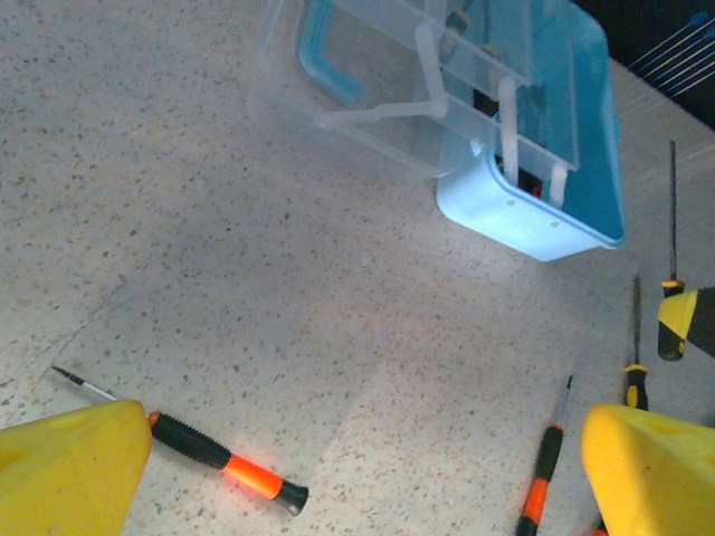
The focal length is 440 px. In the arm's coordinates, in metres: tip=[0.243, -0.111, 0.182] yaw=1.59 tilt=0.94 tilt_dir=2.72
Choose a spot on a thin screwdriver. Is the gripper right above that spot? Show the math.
Thin screwdriver: pixel (170, 430)
Where the gripper would land: (204, 425)
Gap right in the picture: about -0.019 m
Gap up in the picture: about -0.003 m
Picture right, in the arm's axes = (cos(yaw), sin(yaw)) = (cos(1.59), sin(1.59)) = (-0.019, 1.000)
Picture up, in the arm's axes = (-sin(yaw), cos(yaw)) = (-1.000, -0.019)
Move = gap right * picture right + gap up * picture up = -0.019 * (-0.019, 1.000) + (-0.003) * (-1.000, -0.019) = (0.003, -0.019) m
New position = tip + move = (0.243, -0.111) + (0.003, -0.019) = (0.246, -0.130) m
Length of the move = sqrt(0.003^2 + (-0.019)^2) = 0.019 m
Lined up (within 0.02 m)? 0.019 < 0.02, so yes
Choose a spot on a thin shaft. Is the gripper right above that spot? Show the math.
Thin shaft: pixel (68, 374)
Where the gripper would land: (204, 425)
Gap right in the picture: about -0.068 m
Gap up in the picture: about 0.022 m
Picture right, in the arm's axes = (cos(yaw), sin(yaw)) = (cos(1.59), sin(1.59)) = (-0.019, 1.000)
Picture up, in the arm's axes = (-sin(yaw), cos(yaw)) = (-1.000, -0.019)
Move = gap right * picture right + gap up * picture up = -0.068 * (-0.019, 1.000) + 0.022 * (-1.000, -0.019) = (-0.021, -0.068) m
New position = tip + move = (0.243, -0.111) + (-0.021, -0.068) = (0.222, -0.179) m
Length of the move = sqrt((-0.021)^2 + (-0.068)^2) = 0.071 m
Lined up (within 0.02 m)? 0.071 >= 0.02, so no
